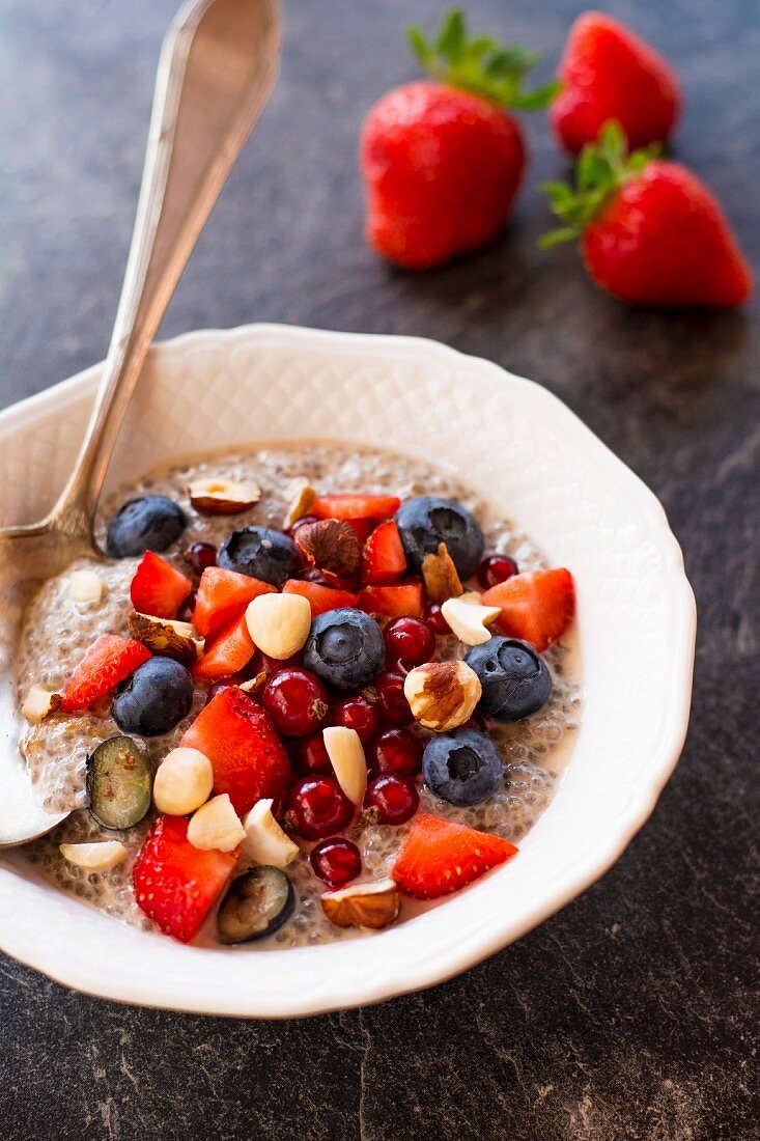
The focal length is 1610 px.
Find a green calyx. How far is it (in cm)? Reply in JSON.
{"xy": [479, 64], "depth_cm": 32.9}
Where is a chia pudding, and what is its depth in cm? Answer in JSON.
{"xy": [364, 826], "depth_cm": 23.4}
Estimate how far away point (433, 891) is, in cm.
22.8
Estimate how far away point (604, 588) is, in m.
0.250
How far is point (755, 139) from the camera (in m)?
0.357
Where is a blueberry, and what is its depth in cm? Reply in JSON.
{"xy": [439, 529], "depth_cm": 25.4}
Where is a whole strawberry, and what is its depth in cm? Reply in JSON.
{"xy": [447, 148], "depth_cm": 31.8}
